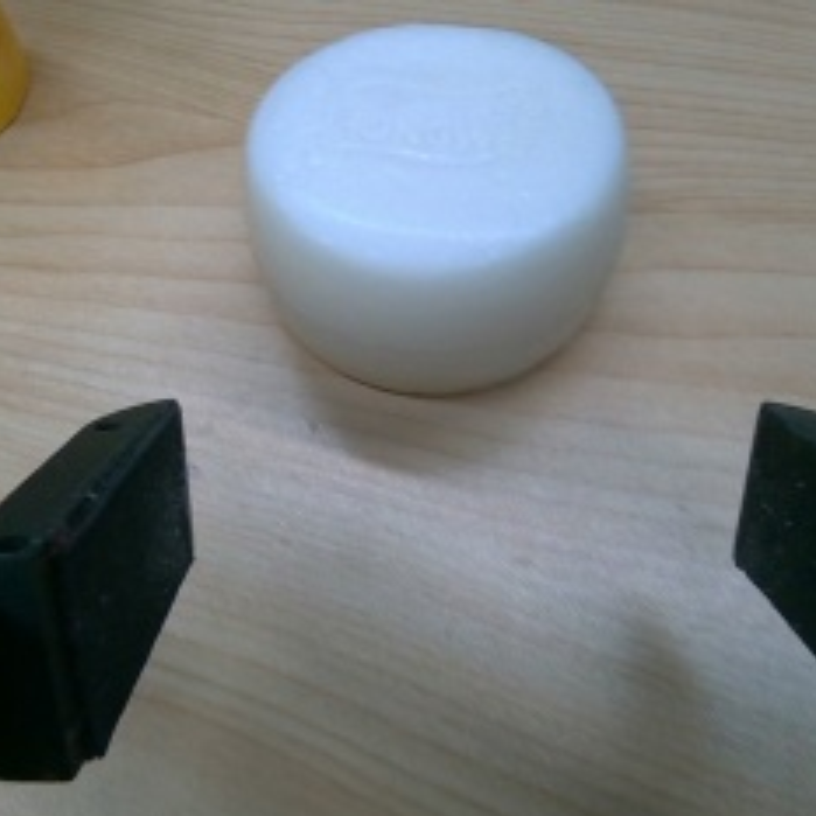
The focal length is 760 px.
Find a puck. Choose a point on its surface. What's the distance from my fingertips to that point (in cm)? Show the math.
Where the fingertips would meet: at (461, 464), depth ≈ 11.2 cm
Puck: at (439, 190), depth ≈ 11.5 cm
Forward = object depth − fingertip depth = 11.5 − 11.2 = 0.3 cm
Right of the fingertips ≈ -0.3 cm
Down from the fingertips ≈ -4.1 cm
Distance = √(forward² + right² + down²) = √(0.3² + (-0.3)² + (-4.1)²) = 4.1 cm
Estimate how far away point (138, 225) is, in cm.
16.4
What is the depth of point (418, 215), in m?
0.11
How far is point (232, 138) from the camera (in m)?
0.18
